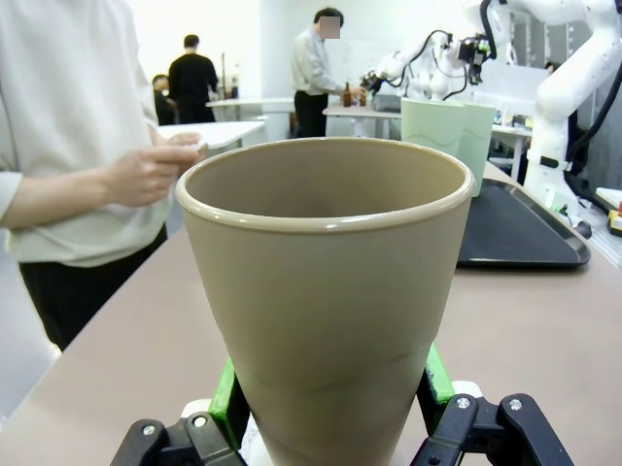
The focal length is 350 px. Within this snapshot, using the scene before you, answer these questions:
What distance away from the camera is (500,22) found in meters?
0.829

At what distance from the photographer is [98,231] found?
46.2cm

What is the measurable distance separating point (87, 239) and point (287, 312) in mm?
495

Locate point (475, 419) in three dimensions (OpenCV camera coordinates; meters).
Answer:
(0.048, 0.052, 0.086)

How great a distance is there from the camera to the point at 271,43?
143.01 inches

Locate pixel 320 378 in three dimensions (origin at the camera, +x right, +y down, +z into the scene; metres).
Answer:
(0.003, 0.035, 0.085)

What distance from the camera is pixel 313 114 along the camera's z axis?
2471mm

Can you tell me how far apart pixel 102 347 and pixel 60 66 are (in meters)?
0.393

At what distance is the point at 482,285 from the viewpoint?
0.329 metres

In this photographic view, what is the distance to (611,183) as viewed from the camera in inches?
105.47

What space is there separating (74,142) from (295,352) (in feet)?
1.634

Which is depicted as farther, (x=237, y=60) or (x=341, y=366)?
(x=237, y=60)

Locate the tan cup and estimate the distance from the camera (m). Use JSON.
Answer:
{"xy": [326, 291], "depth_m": 0.070}

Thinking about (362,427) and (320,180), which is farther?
(320,180)

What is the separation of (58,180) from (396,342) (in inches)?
19.03

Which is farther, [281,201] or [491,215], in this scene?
[491,215]

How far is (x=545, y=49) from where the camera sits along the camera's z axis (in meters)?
3.506

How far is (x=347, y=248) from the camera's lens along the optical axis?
6.5cm
